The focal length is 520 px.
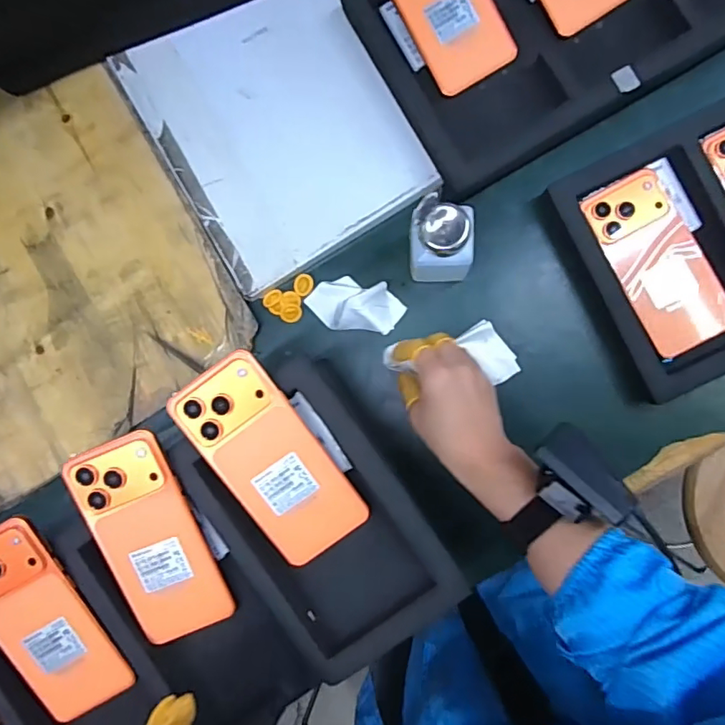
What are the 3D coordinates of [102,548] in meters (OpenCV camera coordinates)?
(-0.205, 0.146, 0.410)

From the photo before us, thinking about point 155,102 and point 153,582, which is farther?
point 155,102

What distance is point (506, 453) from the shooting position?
0.406 meters

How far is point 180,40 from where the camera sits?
1.836 ft

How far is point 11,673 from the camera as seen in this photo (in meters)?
0.441

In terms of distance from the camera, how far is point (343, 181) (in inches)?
20.63

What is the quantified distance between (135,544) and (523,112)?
498 mm

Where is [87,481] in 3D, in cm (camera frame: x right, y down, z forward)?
(-21.2, 9.1, 40.2)

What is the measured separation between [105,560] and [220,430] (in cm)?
14.5

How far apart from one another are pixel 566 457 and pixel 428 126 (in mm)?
331

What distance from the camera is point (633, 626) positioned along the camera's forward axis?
31.6cm

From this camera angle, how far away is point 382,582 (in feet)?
1.354

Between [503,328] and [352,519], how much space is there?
25.5 cm

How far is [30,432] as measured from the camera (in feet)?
1.897

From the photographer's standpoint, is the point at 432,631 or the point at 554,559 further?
the point at 432,631

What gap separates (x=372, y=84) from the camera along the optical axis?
52.0 centimetres

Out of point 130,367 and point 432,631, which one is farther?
point 432,631

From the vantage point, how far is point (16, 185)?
602mm

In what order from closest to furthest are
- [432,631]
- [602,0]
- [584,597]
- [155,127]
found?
[584,597]
[602,0]
[155,127]
[432,631]

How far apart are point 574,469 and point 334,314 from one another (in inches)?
10.78

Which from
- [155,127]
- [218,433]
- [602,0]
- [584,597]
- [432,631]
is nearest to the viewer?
[584,597]

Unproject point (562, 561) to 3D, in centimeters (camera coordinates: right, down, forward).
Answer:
(13.9, 13.8, 36.3)

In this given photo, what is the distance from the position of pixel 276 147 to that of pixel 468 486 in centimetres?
38.3
